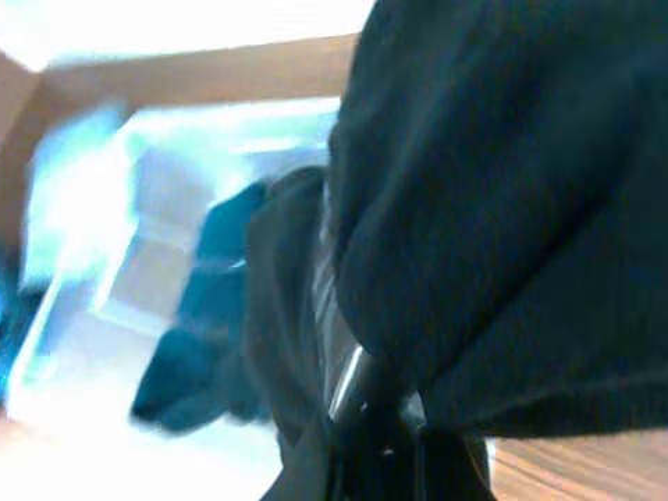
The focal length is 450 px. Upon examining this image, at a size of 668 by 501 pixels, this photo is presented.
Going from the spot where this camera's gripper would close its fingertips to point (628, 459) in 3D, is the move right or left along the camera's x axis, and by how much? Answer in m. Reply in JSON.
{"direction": "right", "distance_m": 0.188}

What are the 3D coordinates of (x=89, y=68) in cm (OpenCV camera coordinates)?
(-44.8, -33.5, 85.0)

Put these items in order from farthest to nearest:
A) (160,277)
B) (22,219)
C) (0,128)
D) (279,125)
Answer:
(0,128) → (22,219) → (160,277) → (279,125)

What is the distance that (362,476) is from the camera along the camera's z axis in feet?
0.20

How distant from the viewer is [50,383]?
0.57 m

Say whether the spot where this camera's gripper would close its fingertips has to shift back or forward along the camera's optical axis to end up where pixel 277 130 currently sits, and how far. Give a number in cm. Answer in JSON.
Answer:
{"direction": "forward", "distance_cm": 29.6}

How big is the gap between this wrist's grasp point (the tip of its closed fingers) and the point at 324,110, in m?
0.29

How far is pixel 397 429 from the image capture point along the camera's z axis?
2.84 inches

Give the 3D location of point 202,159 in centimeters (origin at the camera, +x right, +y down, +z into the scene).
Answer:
(-14.3, -10.0, 50.3)

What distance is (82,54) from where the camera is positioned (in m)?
0.89

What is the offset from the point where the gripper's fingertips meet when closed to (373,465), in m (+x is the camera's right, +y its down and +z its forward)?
(0.001, -0.004, -0.030)

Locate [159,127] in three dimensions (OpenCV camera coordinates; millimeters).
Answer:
(-171, -121, 452)

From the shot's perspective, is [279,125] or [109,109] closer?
[279,125]

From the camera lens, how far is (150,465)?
459 millimetres

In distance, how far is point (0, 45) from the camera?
87.9cm

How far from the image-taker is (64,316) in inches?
24.02

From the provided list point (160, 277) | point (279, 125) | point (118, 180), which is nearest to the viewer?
point (279, 125)

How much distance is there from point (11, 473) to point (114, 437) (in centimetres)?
16.5

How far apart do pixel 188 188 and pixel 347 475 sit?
560 millimetres

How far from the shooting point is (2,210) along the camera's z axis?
79.7cm

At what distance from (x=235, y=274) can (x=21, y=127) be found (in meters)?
0.76

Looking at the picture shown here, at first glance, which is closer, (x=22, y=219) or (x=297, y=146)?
(x=297, y=146)

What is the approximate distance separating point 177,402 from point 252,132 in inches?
9.27

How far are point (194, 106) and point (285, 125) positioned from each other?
0.33m

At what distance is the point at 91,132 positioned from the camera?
660 millimetres

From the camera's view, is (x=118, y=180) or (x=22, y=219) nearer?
(x=118, y=180)

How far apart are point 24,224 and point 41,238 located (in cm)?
17.2
